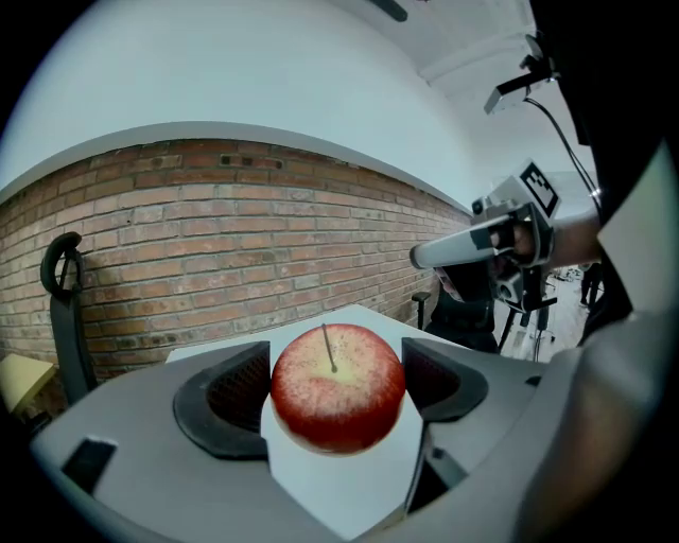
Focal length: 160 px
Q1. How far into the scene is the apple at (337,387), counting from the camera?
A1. roughly 7.3 cm

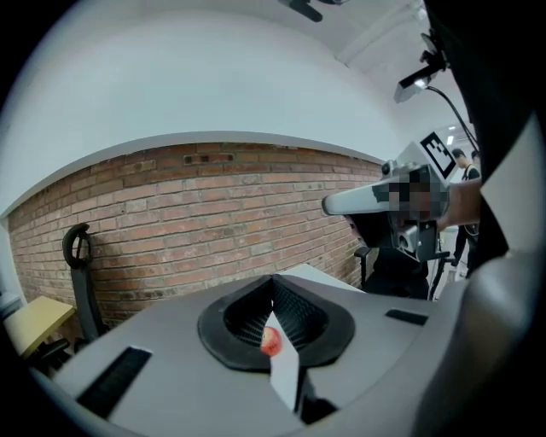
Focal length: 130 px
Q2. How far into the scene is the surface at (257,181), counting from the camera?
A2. roughly 59.3 cm

